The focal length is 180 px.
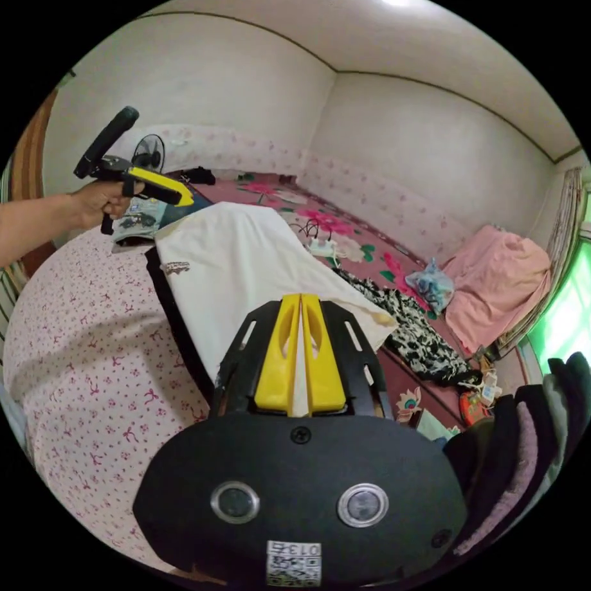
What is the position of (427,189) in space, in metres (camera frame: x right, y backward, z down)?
(1.222, -1.242, -0.995)

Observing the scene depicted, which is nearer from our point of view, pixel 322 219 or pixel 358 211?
pixel 322 219

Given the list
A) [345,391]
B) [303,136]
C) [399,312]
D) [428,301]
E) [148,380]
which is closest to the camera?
[345,391]

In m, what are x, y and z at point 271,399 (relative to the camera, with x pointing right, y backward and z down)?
(-0.009, -0.060, 0.038)

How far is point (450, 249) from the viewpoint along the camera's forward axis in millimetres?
1264

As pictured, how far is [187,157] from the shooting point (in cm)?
118.9

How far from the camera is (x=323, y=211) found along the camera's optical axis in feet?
5.076

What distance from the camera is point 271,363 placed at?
0.239ft

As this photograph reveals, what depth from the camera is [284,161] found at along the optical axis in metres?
1.870

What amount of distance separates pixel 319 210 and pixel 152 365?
1.627 m

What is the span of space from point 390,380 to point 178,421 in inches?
20.44

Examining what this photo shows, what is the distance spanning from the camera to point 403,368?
0.484 metres

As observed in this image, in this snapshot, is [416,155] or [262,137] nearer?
[416,155]

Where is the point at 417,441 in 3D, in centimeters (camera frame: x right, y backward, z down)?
(3.8, -3.8, 4.6)

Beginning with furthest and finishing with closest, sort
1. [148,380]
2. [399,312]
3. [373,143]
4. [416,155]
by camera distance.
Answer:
[373,143] > [416,155] > [399,312] > [148,380]

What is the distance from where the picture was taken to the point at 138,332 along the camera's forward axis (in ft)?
0.988

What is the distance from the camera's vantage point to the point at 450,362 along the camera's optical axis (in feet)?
1.608

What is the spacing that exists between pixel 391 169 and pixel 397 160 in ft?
0.384

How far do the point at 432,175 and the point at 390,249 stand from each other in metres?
0.901

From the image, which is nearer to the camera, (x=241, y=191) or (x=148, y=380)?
(x=148, y=380)

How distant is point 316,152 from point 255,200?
137.9 centimetres

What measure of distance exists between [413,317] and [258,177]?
2068mm

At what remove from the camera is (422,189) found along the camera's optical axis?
1.276 meters
